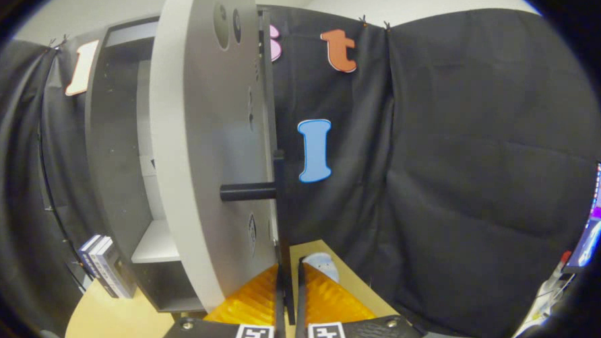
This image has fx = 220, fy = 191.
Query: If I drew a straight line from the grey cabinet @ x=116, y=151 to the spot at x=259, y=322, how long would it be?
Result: ~53.8 cm.
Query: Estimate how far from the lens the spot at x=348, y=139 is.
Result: ~100.8 cm.
